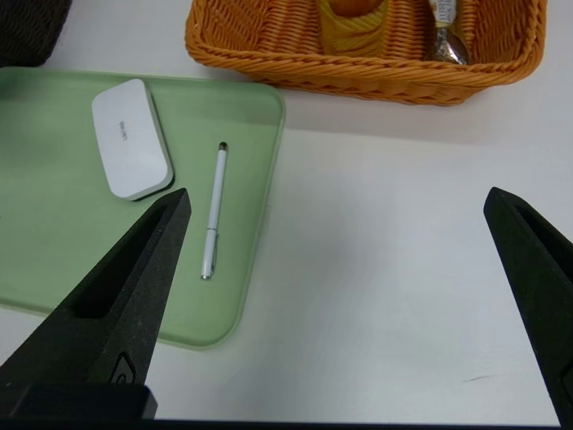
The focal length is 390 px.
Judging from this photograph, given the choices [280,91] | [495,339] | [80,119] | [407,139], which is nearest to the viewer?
[495,339]

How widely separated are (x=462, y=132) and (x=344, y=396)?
0.260 metres

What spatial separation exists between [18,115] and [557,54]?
1.937ft

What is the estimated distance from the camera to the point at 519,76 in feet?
0.905

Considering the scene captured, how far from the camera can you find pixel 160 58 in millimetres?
458

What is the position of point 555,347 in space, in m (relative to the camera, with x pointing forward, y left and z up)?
(0.080, -0.058, -0.029)

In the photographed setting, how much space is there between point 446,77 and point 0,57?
0.489 metres

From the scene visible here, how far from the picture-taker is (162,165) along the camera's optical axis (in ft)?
1.237

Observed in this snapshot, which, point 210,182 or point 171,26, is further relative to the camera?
point 171,26

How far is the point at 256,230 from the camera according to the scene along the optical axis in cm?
36.5

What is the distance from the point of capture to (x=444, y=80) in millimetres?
288

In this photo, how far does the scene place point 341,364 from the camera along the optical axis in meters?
0.317

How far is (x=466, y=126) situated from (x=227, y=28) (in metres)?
0.251

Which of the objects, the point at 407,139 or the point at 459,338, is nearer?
the point at 459,338

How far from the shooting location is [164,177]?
0.375 meters

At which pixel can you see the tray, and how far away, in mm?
(8, 239), 414 mm

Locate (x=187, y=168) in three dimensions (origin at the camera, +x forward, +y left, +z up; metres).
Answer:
(0.400, 0.100, 0.047)

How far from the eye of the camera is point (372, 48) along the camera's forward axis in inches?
14.73
